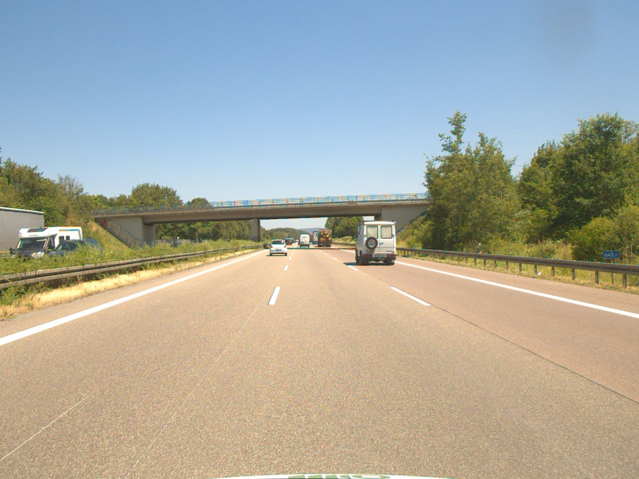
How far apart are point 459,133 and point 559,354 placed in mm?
51314

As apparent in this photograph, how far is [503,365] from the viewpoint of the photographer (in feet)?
25.9

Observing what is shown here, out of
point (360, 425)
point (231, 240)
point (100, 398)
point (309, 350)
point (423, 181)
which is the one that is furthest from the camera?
point (231, 240)

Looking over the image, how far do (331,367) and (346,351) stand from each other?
4.07ft

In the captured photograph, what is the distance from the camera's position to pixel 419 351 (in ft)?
29.3

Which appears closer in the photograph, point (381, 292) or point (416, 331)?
point (416, 331)

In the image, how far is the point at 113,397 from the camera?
20.5 ft

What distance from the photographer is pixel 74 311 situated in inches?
549

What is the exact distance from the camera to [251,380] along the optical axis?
7005 mm

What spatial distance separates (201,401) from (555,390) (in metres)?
3.57

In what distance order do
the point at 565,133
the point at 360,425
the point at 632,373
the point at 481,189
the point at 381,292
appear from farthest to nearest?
the point at 481,189
the point at 565,133
the point at 381,292
the point at 632,373
the point at 360,425

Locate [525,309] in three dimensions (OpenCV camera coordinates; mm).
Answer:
(4560, 1472, 14390)

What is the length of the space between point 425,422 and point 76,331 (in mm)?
7276

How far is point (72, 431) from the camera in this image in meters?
5.19

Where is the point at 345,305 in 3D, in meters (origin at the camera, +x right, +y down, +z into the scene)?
(0.60, 1.48, 15.05)

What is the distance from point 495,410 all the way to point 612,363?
3.05 metres

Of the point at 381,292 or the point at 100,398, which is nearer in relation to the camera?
the point at 100,398

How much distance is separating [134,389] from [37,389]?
1.04 m

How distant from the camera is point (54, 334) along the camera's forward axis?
10.5 m

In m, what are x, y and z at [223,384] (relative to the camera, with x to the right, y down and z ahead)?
(-1.02, 1.47, 6.85)

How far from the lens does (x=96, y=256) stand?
73.1 feet

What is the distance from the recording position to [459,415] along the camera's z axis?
18.7 feet

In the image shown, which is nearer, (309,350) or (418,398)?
(418,398)
